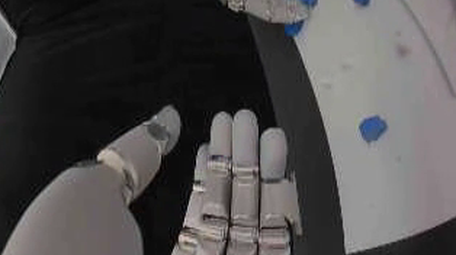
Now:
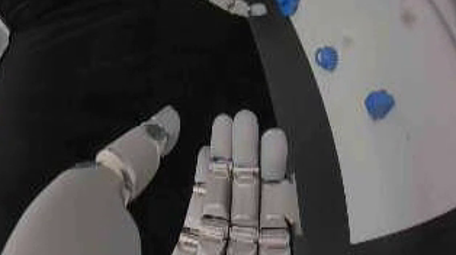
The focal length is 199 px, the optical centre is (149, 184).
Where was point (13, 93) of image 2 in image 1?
[20, 97]
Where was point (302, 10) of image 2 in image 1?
[305, 32]
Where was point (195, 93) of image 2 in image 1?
[199, 103]
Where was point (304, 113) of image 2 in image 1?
[304, 127]
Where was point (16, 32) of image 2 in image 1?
[23, 37]
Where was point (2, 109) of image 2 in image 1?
[8, 112]
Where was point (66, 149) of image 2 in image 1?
[71, 155]
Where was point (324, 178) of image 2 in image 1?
[322, 190]
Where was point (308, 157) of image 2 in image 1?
[308, 169]
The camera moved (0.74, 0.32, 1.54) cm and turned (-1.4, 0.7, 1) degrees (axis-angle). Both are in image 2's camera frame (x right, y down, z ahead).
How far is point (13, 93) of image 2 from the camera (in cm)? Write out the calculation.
Match in image 1: (20, 97)
Lens distortion: too large to triangulate
Depth ≈ 112.3 cm
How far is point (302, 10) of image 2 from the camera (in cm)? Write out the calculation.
Match in image 1: (305, 32)
Lens distortion: too large to triangulate
Depth ≈ 18.2 cm
